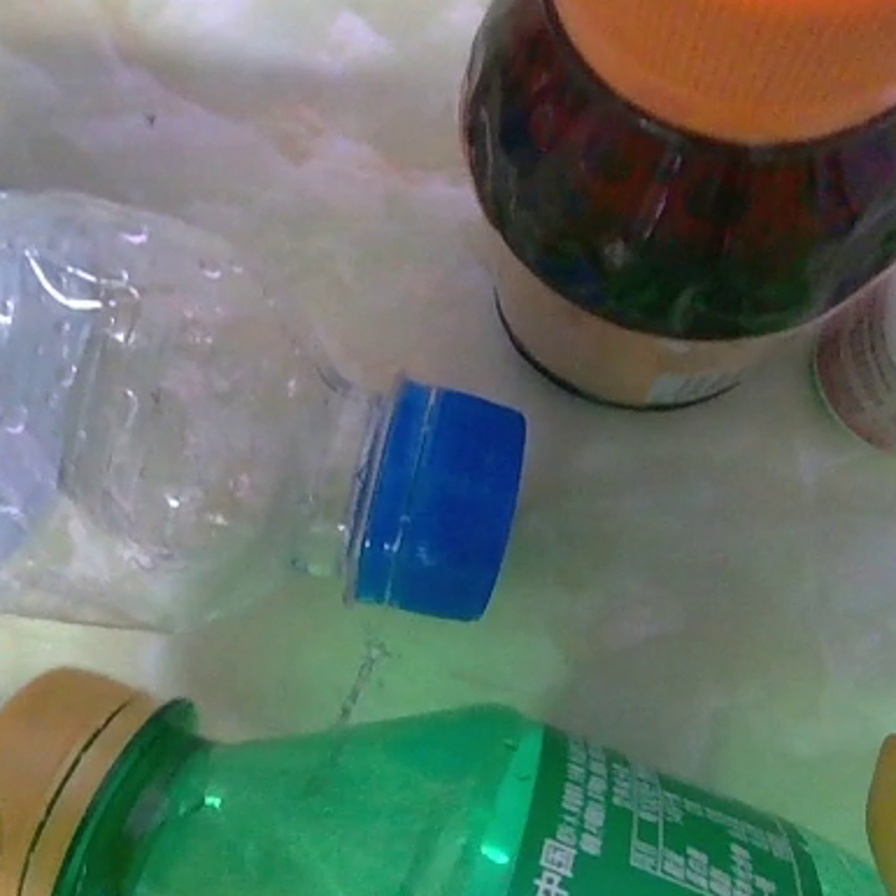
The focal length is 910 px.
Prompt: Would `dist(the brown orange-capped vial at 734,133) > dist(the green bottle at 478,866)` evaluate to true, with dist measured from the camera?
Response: No.

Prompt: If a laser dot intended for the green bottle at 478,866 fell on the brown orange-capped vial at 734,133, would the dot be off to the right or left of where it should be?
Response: Right.

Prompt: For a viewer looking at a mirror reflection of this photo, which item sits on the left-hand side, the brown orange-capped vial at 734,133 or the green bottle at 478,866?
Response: The brown orange-capped vial.

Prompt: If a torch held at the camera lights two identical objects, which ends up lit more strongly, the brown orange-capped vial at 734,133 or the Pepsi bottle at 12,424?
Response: The brown orange-capped vial.

